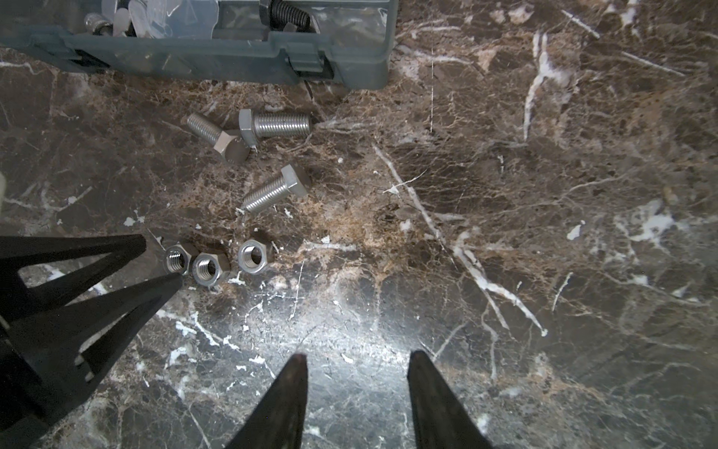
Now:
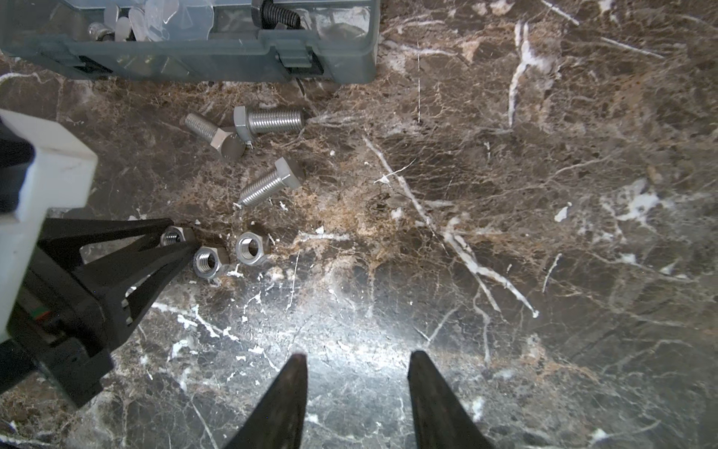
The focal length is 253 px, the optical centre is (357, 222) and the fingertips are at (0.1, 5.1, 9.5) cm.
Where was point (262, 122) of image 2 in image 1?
[268, 126]
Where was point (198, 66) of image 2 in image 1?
[201, 65]
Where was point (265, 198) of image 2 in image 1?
[269, 204]
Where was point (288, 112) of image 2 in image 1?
[296, 116]
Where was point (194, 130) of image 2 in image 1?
[196, 131]
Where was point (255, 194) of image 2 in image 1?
[259, 201]
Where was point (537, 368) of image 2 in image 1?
[543, 387]
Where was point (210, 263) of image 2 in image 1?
[211, 270]
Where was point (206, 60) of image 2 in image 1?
[210, 59]
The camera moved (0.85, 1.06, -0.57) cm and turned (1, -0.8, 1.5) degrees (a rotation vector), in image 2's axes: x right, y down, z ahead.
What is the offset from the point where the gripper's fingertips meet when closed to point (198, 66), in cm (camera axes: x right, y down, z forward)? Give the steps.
Same point in image 1: (201, 65)
Lens distortion: small
With the camera's turn undone = (201, 65) rotated by (-1, 0.8, -1.5) degrees = (204, 76)
Shift in y = 76 − 66 = 10 px
Pixels from centre = 76 − 222 = -146 px
Depth = (focal length × move down − pixels from centre × move ahead) ÷ shift = (253 × 1.06 − (-146) × (-0.57)) ÷ 10 = (268.18 − 83.22) ÷ 10 = 184.96 ÷ 10 = 18.5 cm
Right of the camera ≈ -11.7 cm
Down from the camera ≈ -10.7 cm
Offset = (right, down, depth) − fingertips = (-11.7, -10.7, 18.5) − (0.1, 5.1, 9.5) = (-11.8, -15.8, 9.0) cm
Is that point where the fingertips would close? no
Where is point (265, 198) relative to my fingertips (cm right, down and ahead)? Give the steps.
Same point in image 1: (269, 204)
Lens distortion: small
With the camera's turn undone = (269, 204) rotated by (-1, 0.8, -1.5) degrees = (273, 211)
Shift in y = 211 − 198 = 13 px
Pixels from centre = 211 − 222 = -11 px
Depth = (focal length × move down − pixels from centre × move ahead) ÷ shift = (253 × 1.06 − (-11) × (-0.57)) ÷ 13 = (268.18 − 6.27) ÷ 13 = 261.91 ÷ 13 = 20.1 cm
Right of the camera = (x − centre x) × depth ÷ focal length = (265 − 357) × 20.1 ÷ 253 = -7.3 cm
Down from the camera = (y − centre y) × depth ÷ focal length = (198 − 222) × 20.1 ÷ 253 = -1.9 cm
Offset = (right, down, depth) − fingertips = (-7.3, -1.9, 20.1) − (0.1, 5.1, 9.5) = (-7.4, -7.0, 10.6) cm
Is that point where the fingertips would close? no
